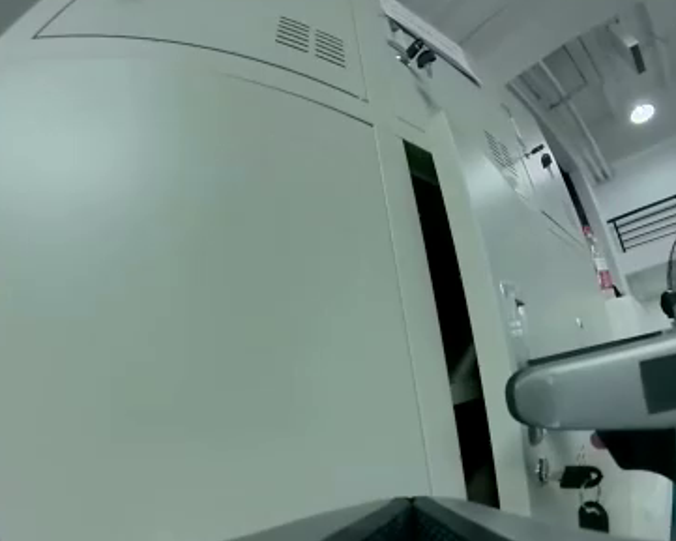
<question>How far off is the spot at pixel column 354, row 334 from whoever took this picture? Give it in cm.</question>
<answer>14.2</answer>
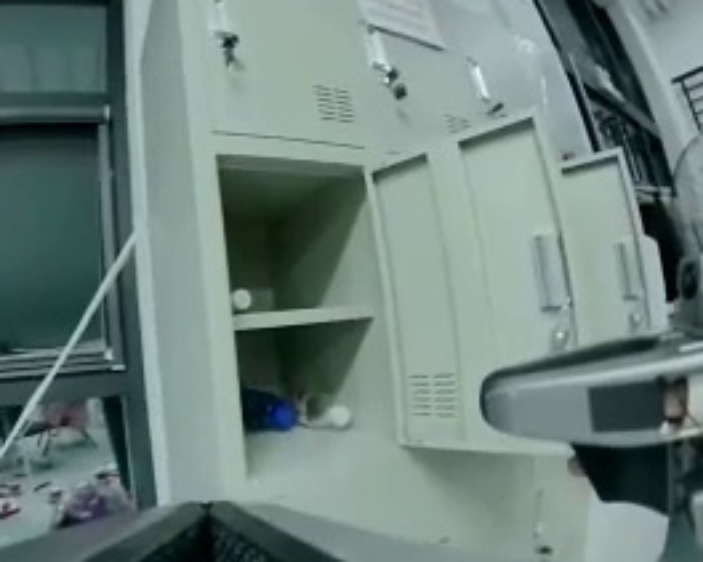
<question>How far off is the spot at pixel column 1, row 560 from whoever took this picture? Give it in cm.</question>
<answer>4.9</answer>
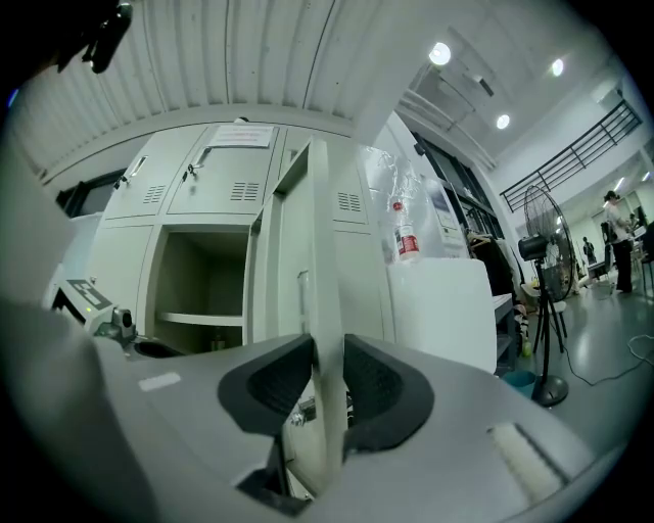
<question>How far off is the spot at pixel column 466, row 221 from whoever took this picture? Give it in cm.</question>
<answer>198.4</answer>
